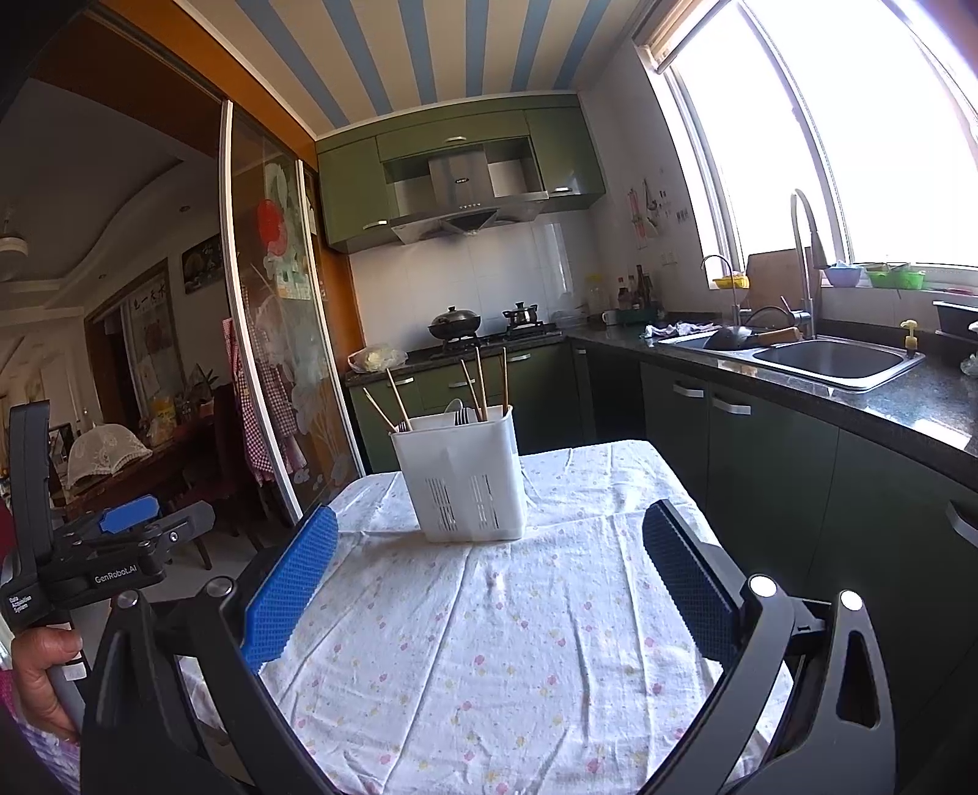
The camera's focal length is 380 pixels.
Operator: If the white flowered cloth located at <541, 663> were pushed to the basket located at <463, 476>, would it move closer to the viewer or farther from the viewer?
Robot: farther
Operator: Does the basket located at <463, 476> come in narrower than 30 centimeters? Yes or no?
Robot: Yes
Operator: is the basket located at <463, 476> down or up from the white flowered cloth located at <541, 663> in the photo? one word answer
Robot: up
